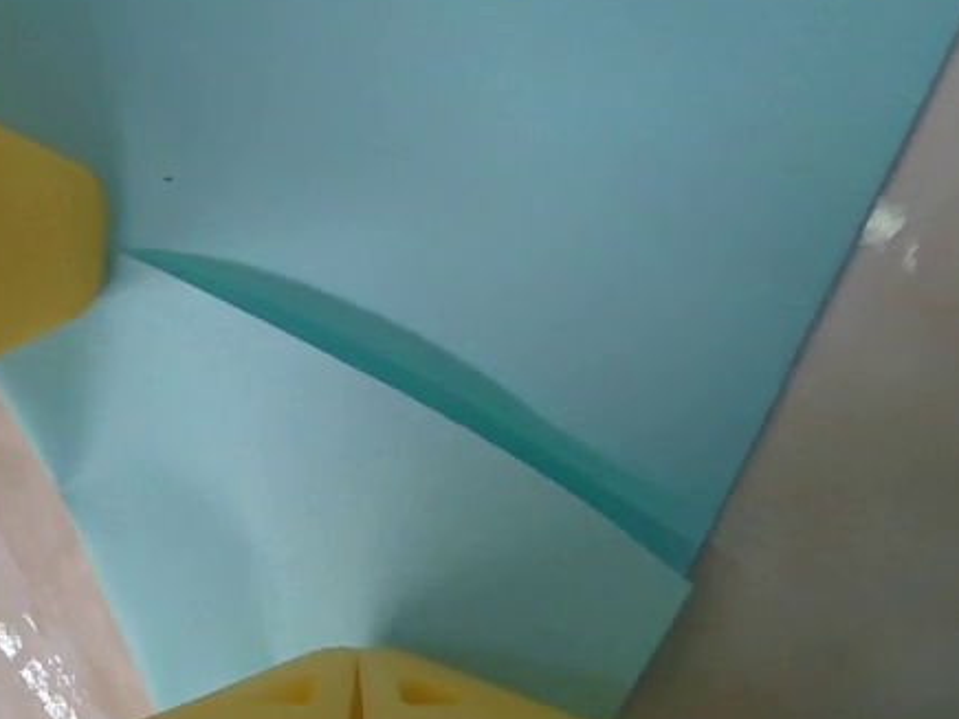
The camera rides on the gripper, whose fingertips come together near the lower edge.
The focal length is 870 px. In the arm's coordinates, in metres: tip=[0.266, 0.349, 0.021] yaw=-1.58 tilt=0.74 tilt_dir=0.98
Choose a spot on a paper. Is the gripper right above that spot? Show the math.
Paper: pixel (276, 509)
Going straight down, the gripper lands at: (422, 654)
Offset right in the image ~ -0.022 m
Offset up in the image ~ 0.015 m
Image right, in the arm's axes = (cos(yaw), sin(yaw)) = (cos(-1.58), sin(-1.58)) = (-0.009, -1.000)
Image up, in the arm's axes = (-sin(yaw), cos(yaw)) = (1.000, -0.009)
Move = offset right * image right + offset up * image up = -0.022 * (-0.009, -1.000) + 0.015 * (1.000, -0.009) = (0.015, 0.022) m
New position = tip + move = (0.266, 0.349) + (0.015, 0.022) = (0.281, 0.371) m
Length of the move = sqrt(0.015**2 + 0.022**2) = 0.027 m
Lined up (within 0.02 m)? 0.027 >= 0.02, so no
